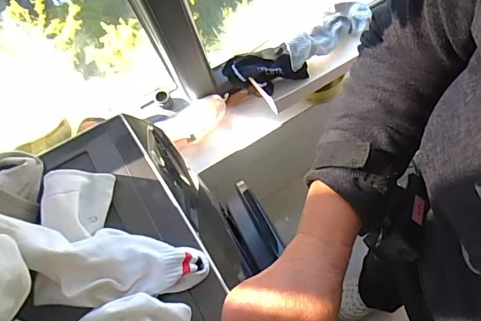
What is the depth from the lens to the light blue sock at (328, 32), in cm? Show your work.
Opposite edges: (288, 55), (369, 7)
Real size parallel to the image plane ≈ 19.2 cm
Size in pixels = √((369 − 288)² + (55 − 7)²) = 94 px
Focal length ≈ 410 px
Depth = focal length × real size / size in pixels = 410 × 19.2 / 94 = 83.7 cm
